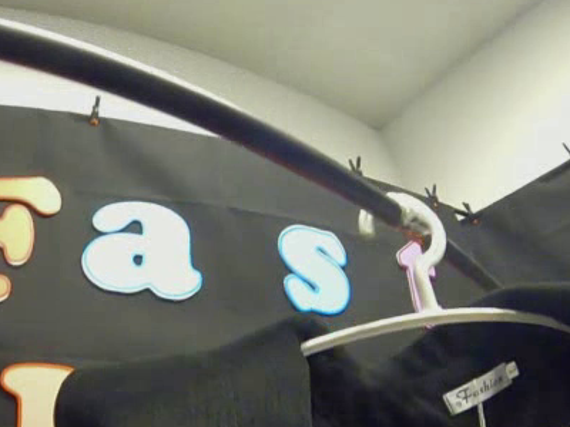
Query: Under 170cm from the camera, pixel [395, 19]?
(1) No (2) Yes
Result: 1
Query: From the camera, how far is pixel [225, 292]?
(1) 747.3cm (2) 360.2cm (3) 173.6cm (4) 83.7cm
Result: 4
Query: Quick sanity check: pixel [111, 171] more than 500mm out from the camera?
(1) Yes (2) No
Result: 1
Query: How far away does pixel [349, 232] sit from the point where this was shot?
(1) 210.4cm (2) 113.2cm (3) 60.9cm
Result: 2
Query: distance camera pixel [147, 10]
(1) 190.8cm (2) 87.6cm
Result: 1
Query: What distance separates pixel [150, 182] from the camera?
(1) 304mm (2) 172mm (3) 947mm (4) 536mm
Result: 3
